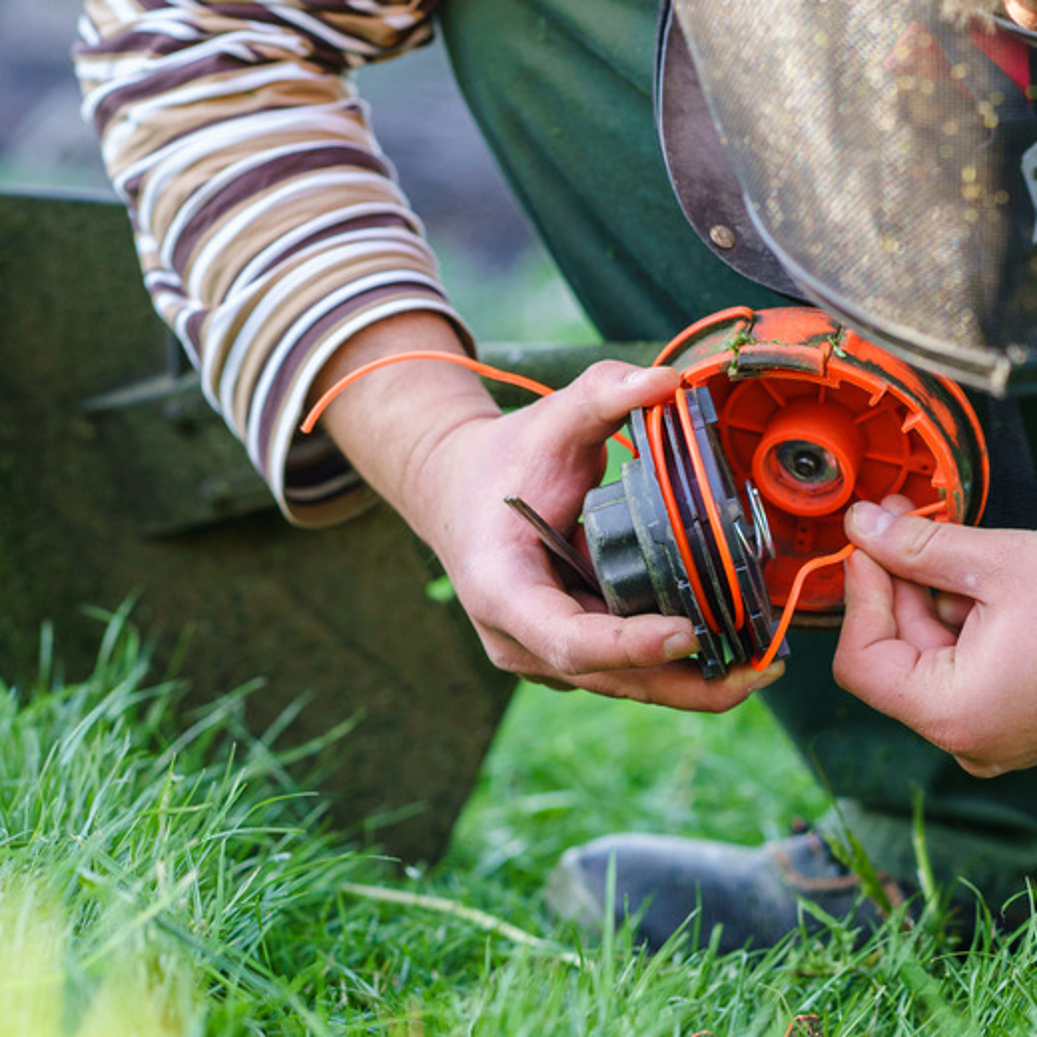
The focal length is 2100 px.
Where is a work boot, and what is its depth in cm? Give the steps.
Location: (708, 888)
Edges: (549, 884), (892, 892)
Size in pixels = sqrt((892 - 549)^2 + (892 - 884)^2) = 343 px
True size ≈ 16.0 cm
Distance from the camera = focal length * true size / size in pixels = 2100 * 16.0 / 343 = 98.0 cm
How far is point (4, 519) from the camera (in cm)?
103.7
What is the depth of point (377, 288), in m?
0.848
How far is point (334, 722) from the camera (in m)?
1.071
